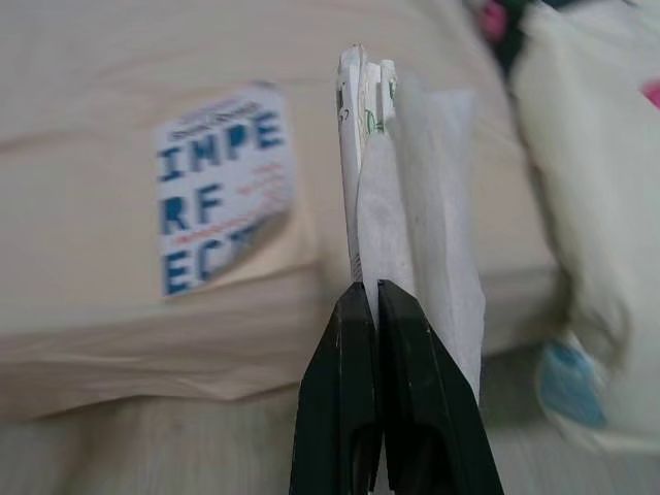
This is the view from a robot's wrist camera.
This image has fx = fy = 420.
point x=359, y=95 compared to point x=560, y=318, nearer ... point x=359, y=95
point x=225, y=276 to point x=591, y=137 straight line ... 34.8 cm
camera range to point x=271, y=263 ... 36.9 cm
